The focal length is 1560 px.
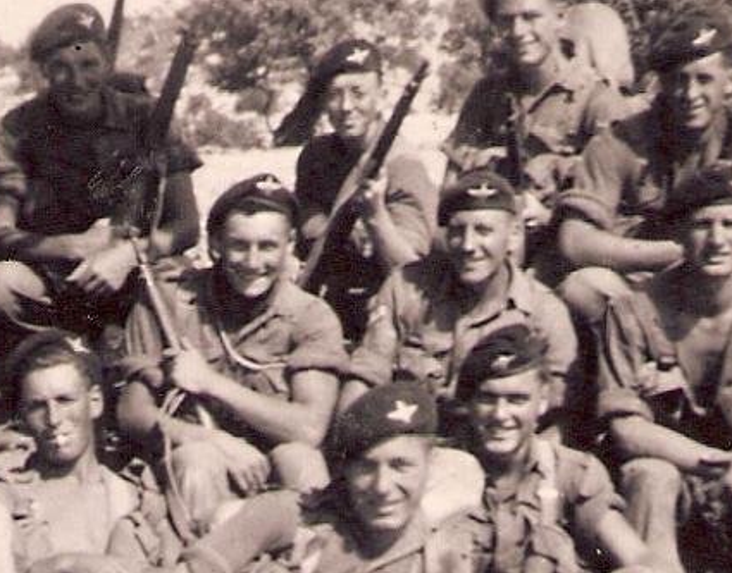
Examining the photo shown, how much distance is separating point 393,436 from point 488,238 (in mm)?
1489

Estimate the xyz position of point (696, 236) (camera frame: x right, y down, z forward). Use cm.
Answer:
(130, -19, 621)

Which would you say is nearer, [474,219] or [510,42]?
[474,219]

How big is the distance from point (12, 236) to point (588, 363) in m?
2.59

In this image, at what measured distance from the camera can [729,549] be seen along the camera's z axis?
19.9 ft

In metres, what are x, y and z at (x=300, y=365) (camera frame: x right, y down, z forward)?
(-0.25, 0.30, 6.00)

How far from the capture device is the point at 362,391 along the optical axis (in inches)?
235

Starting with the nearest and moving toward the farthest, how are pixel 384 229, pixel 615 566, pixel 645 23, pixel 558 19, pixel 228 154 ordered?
pixel 615 566 → pixel 384 229 → pixel 558 19 → pixel 228 154 → pixel 645 23

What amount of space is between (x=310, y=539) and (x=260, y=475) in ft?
2.29

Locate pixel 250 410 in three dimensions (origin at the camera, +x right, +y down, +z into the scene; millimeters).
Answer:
(-434, 467, 5854)

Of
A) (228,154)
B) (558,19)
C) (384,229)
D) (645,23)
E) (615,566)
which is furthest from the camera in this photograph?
(645,23)

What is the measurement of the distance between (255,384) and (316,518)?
42.0 inches

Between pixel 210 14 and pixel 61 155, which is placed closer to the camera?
pixel 61 155

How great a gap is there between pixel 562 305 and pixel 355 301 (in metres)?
1.17

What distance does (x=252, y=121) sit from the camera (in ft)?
79.3

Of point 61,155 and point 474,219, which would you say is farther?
point 61,155

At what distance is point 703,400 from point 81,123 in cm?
309

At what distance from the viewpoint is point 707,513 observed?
5912 mm

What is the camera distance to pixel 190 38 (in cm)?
650

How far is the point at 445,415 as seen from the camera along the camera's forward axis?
19.8 ft

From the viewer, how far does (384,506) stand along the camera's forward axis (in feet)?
16.1

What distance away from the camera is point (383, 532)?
5.01 meters

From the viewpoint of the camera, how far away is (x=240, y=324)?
617cm
